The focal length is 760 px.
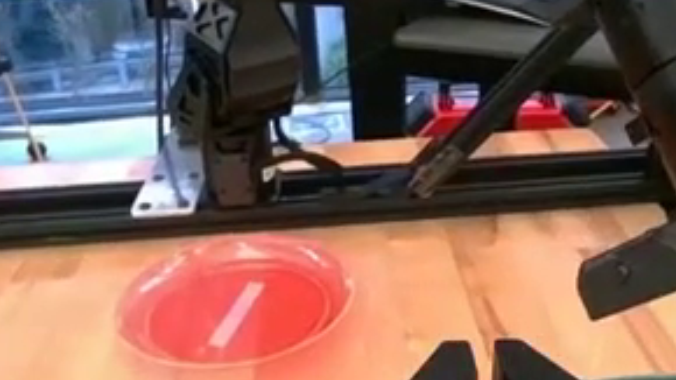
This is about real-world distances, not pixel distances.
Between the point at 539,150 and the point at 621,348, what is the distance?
11.21 inches

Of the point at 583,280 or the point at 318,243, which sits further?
the point at 318,243

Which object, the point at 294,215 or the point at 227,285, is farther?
the point at 294,215

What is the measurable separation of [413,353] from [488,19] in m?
0.550

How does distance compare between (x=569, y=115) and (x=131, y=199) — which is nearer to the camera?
(x=131, y=199)

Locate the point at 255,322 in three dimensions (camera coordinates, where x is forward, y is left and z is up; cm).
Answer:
(50.0, 5.3, -8.8)

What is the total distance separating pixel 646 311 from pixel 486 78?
42.5 cm

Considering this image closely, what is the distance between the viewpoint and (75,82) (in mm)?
3120

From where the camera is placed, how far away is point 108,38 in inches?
120.58

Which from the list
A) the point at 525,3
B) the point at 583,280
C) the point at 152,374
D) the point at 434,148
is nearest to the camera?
the point at 583,280

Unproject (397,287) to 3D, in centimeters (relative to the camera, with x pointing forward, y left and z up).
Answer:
(52.3, -4.2, -6.9)

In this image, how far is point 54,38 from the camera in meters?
3.060

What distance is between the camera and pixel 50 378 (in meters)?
0.462

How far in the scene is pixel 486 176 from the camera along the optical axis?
64.5cm

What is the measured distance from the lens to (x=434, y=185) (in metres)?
0.608

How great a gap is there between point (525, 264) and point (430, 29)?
43.6 cm

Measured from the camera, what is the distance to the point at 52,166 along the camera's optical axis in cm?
72.2

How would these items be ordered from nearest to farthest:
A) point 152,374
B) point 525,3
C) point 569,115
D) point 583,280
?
1. point 583,280
2. point 152,374
3. point 569,115
4. point 525,3

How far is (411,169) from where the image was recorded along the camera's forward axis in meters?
0.616

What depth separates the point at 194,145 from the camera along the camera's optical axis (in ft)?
2.077

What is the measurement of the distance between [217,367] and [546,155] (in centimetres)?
35.6

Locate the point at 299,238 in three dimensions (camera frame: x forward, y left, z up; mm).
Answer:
(596, 29, -39)

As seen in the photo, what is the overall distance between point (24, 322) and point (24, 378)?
6.1 cm
